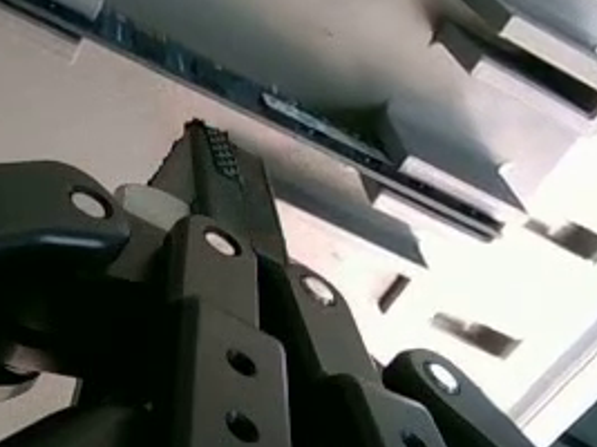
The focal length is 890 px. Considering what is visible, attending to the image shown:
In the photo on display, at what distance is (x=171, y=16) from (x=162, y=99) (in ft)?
0.068

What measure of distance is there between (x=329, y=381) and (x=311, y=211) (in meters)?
0.119

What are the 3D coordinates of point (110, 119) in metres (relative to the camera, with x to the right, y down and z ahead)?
(-0.046, -0.025, 0.214)

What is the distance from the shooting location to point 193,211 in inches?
5.65

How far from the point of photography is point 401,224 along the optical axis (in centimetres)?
24.0

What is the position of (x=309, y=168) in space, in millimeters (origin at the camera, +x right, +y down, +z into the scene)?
(2, -14, 228)

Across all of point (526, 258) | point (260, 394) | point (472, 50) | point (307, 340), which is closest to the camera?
point (260, 394)

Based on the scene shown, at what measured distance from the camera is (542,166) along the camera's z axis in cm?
23.9

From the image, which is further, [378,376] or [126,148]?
[126,148]

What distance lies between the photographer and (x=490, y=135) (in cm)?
23.1

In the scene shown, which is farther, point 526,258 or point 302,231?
point 526,258

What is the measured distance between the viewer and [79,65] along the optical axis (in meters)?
0.205

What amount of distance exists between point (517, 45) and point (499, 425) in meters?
0.105

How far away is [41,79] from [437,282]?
121mm

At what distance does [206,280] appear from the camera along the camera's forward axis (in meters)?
0.113

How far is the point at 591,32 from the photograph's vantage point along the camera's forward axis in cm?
22.1

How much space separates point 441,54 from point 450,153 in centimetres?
2.4

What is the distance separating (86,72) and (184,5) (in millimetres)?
28

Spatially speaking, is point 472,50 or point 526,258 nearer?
point 472,50

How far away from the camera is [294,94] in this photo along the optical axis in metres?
0.218

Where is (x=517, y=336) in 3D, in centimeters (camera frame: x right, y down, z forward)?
(6.4, 3.4, 27.6)

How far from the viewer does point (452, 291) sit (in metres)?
0.262

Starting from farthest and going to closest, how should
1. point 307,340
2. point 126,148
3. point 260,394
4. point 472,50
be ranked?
point 126,148 → point 472,50 → point 307,340 → point 260,394
